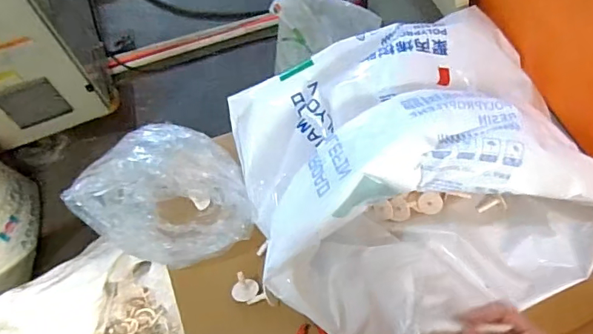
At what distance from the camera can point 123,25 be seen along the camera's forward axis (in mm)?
1981

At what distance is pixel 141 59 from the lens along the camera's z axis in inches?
68.54

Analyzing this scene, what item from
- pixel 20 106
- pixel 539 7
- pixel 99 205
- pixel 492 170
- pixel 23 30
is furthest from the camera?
pixel 20 106

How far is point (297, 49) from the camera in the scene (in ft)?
4.260

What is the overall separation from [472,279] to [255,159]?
335mm

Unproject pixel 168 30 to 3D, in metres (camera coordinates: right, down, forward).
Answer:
(-0.512, -0.562, 2.049)

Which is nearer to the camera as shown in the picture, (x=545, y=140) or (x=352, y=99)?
(x=545, y=140)

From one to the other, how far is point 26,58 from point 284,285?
1092mm

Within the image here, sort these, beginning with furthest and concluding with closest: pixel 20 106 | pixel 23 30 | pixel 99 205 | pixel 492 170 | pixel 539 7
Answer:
pixel 20 106, pixel 23 30, pixel 99 205, pixel 539 7, pixel 492 170

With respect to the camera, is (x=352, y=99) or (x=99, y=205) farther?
(x=99, y=205)

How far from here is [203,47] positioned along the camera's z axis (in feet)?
5.675

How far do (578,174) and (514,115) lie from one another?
95 mm

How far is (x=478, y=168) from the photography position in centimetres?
46.1

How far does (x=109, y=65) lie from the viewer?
1.707 m

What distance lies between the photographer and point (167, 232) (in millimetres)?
607

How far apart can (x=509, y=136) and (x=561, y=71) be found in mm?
188

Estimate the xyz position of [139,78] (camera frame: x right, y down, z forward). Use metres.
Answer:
(-0.528, -0.301, 1.713)

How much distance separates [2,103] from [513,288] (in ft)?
4.281

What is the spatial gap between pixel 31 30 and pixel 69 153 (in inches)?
18.52

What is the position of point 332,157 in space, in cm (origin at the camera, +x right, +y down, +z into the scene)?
(4.1, -1.0, 50.0)

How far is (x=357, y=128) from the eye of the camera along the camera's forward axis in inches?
20.04

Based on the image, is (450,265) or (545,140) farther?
(450,265)

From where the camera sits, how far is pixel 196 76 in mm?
1723
